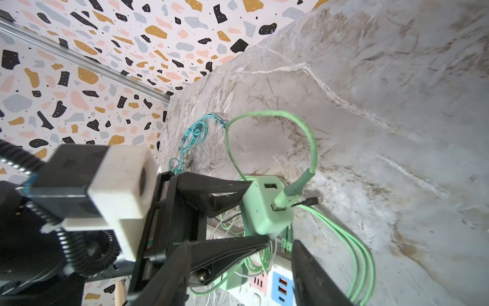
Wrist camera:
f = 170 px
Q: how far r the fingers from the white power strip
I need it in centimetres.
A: The fingertips are 24.3 cm from the white power strip.
